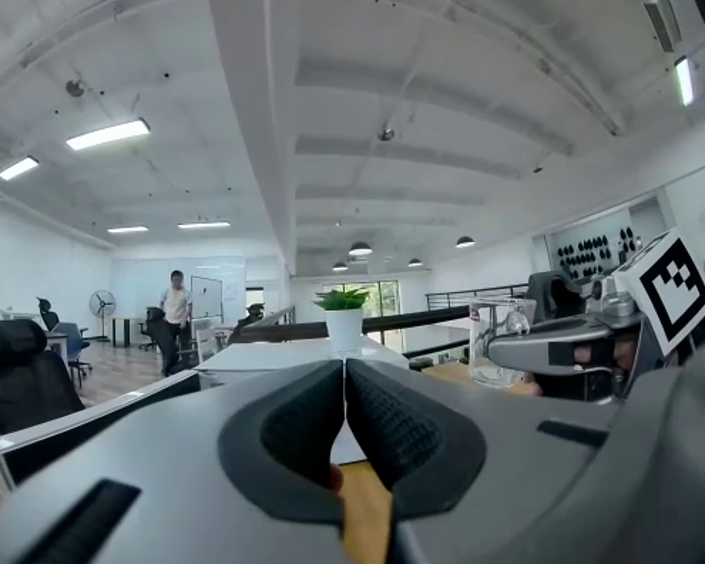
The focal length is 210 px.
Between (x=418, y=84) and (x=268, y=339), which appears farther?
(x=418, y=84)

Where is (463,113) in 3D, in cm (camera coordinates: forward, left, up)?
(257.9, -179.2, 260.2)

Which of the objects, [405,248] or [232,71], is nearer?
[232,71]

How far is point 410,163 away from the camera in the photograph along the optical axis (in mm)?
4209

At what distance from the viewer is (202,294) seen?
15.086 feet

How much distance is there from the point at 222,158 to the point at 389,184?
12.711ft

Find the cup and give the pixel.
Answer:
(504, 321)

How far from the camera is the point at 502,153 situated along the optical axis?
3.863 metres

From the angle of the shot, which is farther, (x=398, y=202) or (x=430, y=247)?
(x=430, y=247)

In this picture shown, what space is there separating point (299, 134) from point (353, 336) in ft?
12.399

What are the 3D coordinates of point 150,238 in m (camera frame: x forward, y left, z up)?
(4.899, 6.056, 1.140)

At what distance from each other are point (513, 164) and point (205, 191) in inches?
306.67

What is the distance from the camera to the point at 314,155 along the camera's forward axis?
3.658m

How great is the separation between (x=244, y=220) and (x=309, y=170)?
2877 millimetres

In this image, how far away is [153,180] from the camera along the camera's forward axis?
3358 millimetres

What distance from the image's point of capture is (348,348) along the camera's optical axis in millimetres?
581

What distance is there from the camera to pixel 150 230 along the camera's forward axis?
491.5 cm

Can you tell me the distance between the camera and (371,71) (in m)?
2.020
